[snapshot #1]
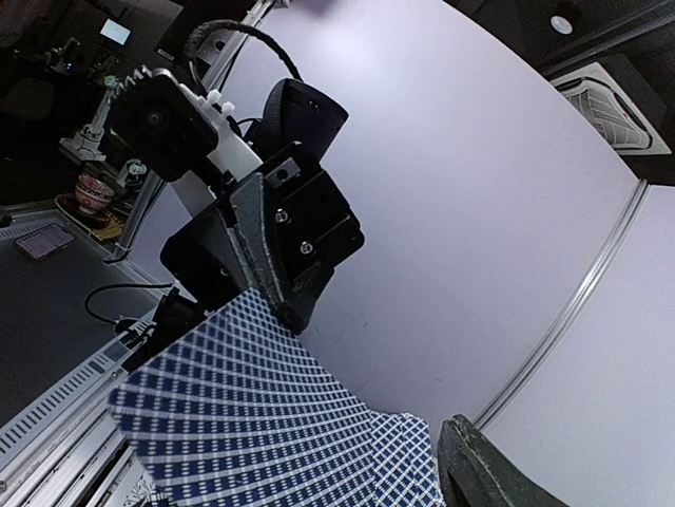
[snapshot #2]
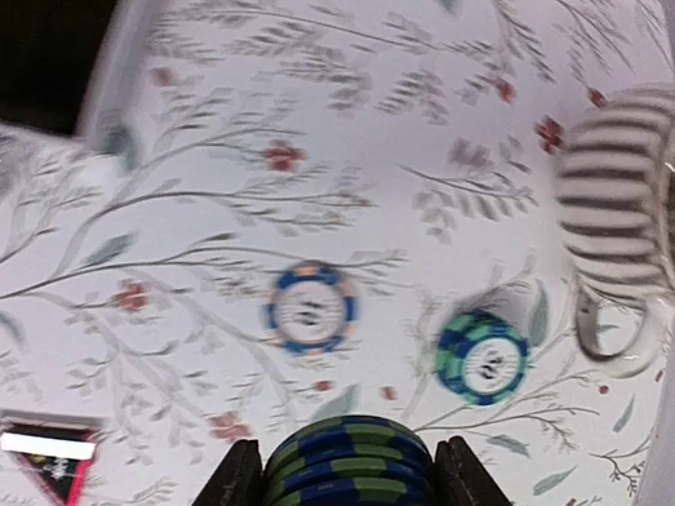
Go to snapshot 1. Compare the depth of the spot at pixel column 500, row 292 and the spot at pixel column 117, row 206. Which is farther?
The spot at pixel column 117, row 206.
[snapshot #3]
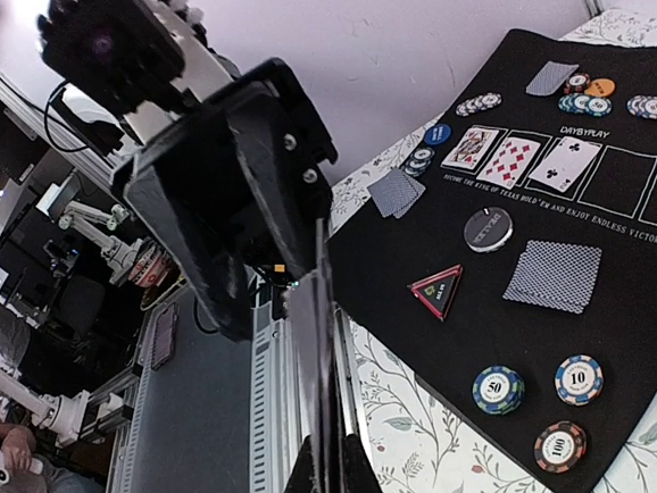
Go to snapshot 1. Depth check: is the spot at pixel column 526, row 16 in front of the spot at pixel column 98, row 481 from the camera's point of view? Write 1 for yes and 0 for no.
0
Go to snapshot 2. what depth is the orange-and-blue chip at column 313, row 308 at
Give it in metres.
0.186 meters.
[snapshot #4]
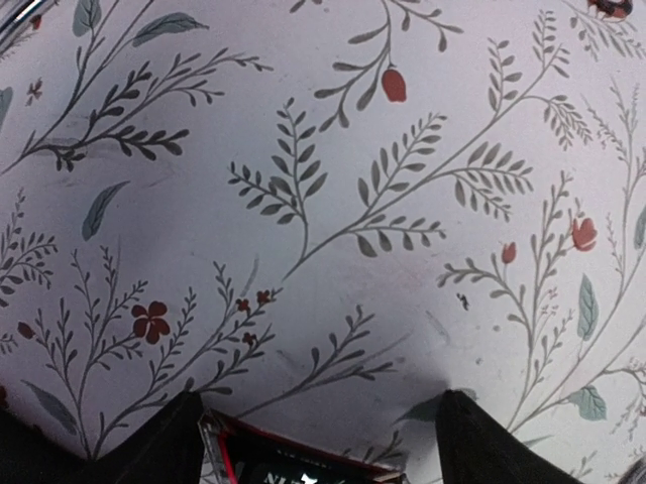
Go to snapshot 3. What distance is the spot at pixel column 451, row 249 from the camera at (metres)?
0.450 meters.
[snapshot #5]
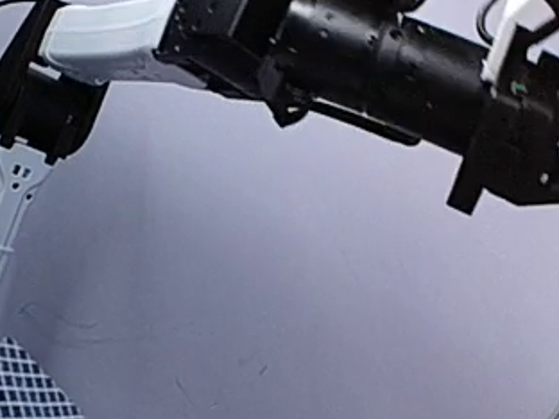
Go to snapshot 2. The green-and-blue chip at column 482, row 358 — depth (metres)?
0.182 meters.
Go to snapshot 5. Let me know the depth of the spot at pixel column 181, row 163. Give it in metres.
0.733 meters.
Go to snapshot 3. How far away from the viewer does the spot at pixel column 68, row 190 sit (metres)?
0.882 meters.
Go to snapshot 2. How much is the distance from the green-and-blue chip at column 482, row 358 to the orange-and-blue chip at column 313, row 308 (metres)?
0.078 meters.
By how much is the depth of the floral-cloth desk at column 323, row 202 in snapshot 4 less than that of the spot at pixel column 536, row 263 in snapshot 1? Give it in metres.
0.689 meters.
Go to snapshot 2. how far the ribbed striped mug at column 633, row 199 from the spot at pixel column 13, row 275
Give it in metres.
0.263 meters.
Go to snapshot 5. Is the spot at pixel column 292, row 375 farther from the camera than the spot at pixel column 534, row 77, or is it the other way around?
The spot at pixel column 292, row 375.
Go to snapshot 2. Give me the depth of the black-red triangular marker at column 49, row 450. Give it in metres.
0.181 meters.
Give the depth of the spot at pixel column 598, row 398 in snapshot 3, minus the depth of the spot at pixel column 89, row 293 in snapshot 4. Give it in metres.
0.149 meters.
